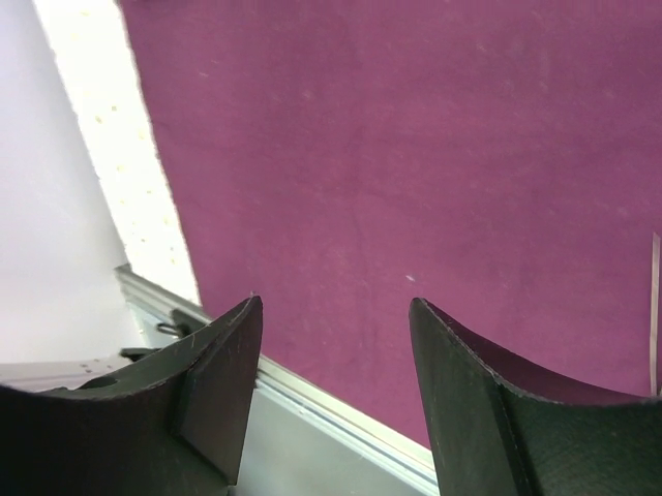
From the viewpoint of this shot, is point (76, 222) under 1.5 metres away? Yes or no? Yes.
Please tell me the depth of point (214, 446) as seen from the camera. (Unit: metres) Roughly 0.091 metres.
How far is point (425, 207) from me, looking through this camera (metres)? I'd say 0.293 metres.
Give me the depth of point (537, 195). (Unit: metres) Depth: 0.241 metres.
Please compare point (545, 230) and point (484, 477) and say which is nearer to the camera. The closer one is point (484, 477).
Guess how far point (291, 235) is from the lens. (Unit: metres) It's about 0.403 metres away.
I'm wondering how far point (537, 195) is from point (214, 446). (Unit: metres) Straight line: 0.224 metres.
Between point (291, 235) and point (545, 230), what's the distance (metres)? Looks like 0.233 metres.
